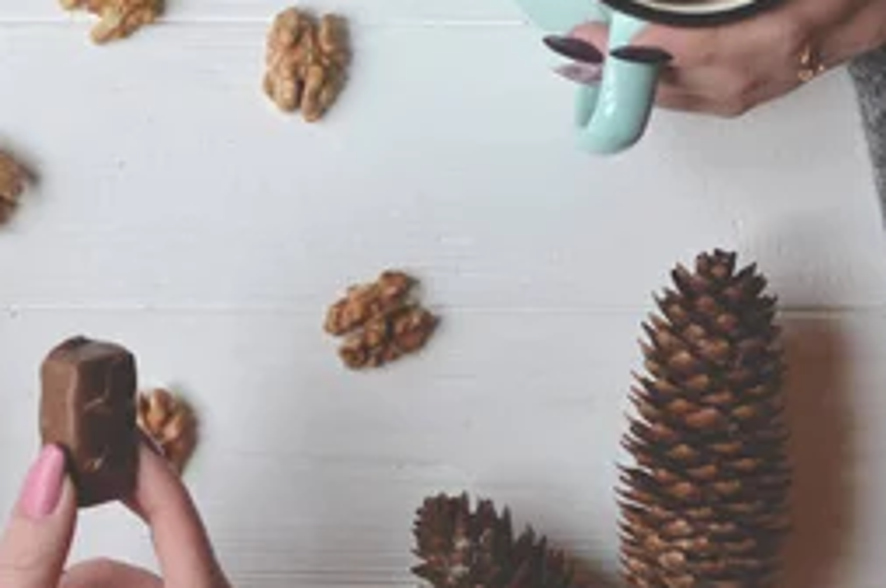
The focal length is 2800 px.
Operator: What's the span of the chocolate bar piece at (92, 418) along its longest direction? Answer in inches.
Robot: 1.6
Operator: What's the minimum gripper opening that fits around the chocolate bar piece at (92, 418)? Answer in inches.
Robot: 0.9
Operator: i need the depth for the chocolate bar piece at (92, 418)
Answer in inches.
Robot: 26.8
